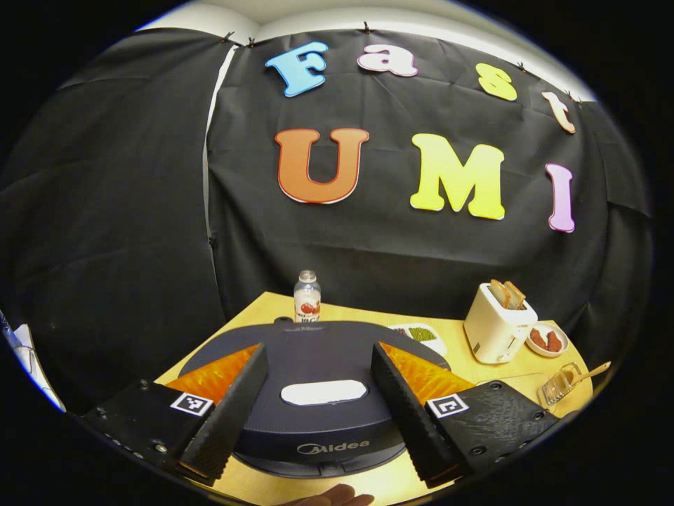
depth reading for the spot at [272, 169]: 67.8 cm
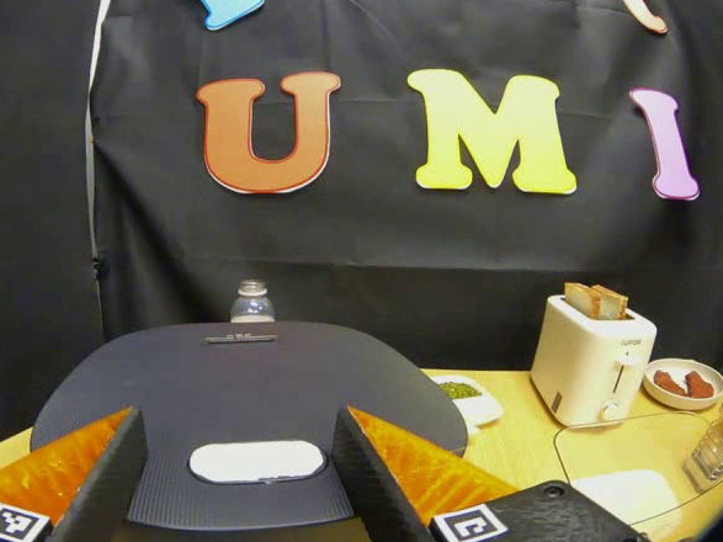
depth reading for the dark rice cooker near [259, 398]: 17.7 cm
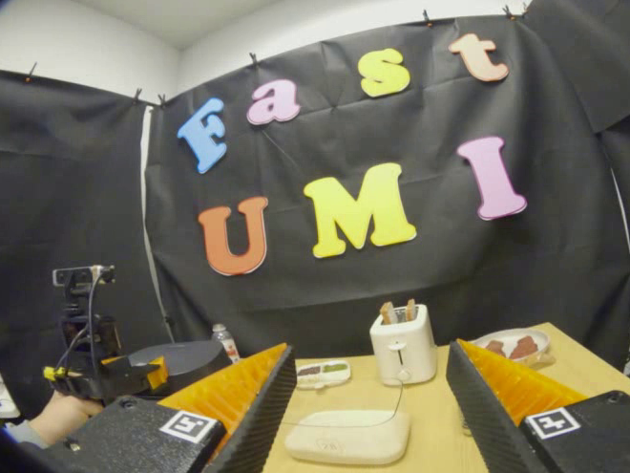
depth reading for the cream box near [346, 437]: 34.3 cm
